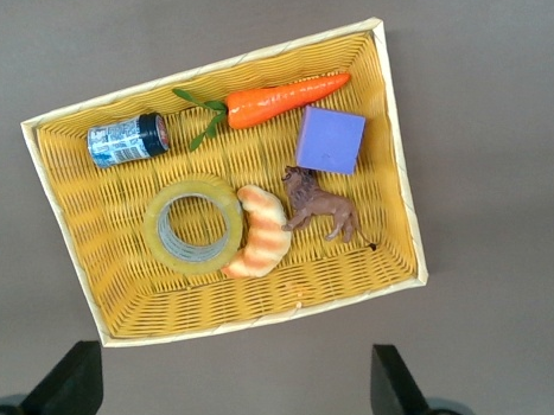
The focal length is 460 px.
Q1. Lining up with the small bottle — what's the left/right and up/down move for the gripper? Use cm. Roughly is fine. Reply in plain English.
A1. About 13 cm left and 7 cm up.

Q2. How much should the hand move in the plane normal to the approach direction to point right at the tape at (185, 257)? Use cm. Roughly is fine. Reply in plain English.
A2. It's 8 cm left and 6 cm down in the gripper's frame.

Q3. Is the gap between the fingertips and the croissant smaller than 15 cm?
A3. No

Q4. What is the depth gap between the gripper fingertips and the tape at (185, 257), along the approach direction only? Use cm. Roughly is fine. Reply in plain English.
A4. 37 cm forward.

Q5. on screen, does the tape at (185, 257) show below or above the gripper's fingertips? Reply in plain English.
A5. The tape at (185, 257) appears above the gripper's fingertips in the shot.

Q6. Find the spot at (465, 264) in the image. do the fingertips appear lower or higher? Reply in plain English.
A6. The fingertips are lower in the image.

